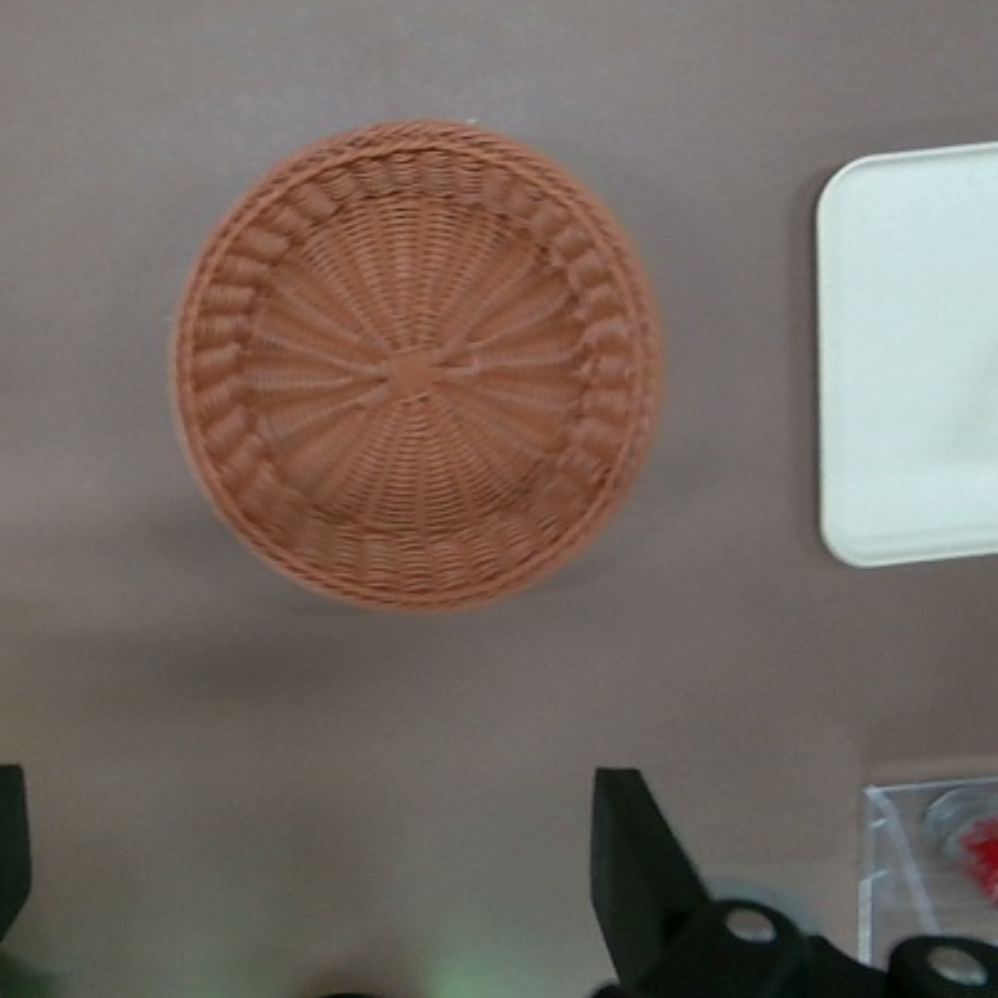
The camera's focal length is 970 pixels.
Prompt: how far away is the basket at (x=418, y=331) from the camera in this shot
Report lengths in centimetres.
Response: about 61.2 centimetres

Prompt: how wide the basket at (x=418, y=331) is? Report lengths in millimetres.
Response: about 289 millimetres

